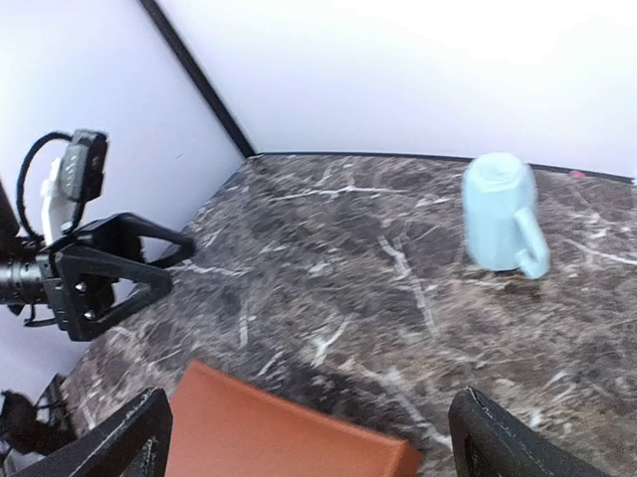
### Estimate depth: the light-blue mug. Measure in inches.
11.7in

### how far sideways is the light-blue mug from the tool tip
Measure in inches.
right: 7.5in

